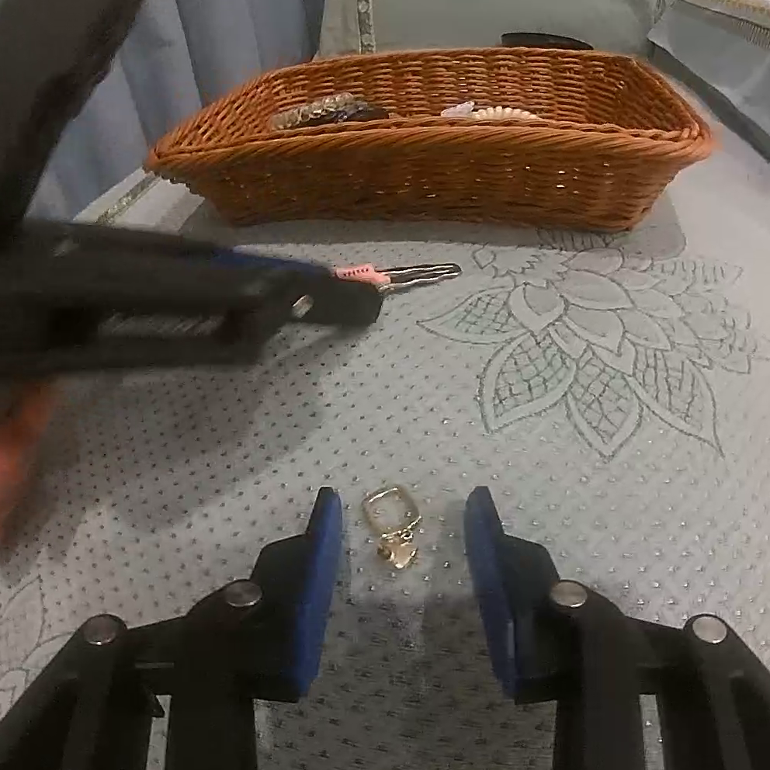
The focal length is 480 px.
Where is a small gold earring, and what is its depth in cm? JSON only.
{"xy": [393, 534], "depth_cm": 12.6}
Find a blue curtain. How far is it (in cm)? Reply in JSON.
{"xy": [223, 2], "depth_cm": 59.2}
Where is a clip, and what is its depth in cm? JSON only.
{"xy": [401, 274], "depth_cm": 20.0}
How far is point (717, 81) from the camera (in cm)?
46.2
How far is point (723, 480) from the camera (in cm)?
12.3
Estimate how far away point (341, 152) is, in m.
0.184
